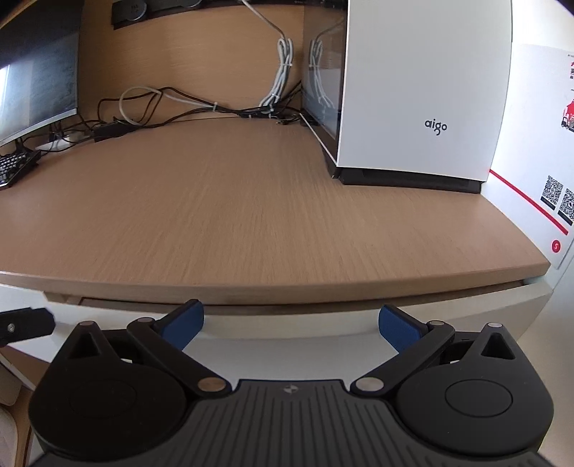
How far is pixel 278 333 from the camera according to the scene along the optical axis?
13.5cm

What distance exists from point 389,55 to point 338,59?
0.166ft

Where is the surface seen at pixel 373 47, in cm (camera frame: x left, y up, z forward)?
(-7.5, 18.2, 18.7)

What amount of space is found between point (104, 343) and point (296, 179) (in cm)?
23.4

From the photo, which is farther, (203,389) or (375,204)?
(375,204)

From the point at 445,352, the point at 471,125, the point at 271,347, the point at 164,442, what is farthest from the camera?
the point at 471,125

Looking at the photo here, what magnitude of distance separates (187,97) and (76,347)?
658 millimetres

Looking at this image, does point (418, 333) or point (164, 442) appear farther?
point (418, 333)

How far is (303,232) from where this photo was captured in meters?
0.19

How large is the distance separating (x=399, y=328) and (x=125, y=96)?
758 millimetres

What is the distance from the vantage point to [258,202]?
8.80 inches

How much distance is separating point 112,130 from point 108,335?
667 millimetres

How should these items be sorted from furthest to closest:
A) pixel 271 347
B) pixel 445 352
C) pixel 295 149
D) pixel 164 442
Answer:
1. pixel 295 149
2. pixel 271 347
3. pixel 445 352
4. pixel 164 442

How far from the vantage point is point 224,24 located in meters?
0.47

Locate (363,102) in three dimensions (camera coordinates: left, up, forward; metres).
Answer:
(-0.067, 0.134, 0.218)

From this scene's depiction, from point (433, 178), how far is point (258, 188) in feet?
0.64

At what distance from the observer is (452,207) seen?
23.8cm

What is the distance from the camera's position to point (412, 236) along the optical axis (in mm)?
191

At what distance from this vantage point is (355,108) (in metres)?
0.22

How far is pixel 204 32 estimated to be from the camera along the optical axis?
47.8 cm

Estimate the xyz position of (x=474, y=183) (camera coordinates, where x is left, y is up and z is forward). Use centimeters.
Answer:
(-23.1, 7.8, 27.2)

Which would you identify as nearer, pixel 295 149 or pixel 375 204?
pixel 375 204

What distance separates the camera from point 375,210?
8.71 inches
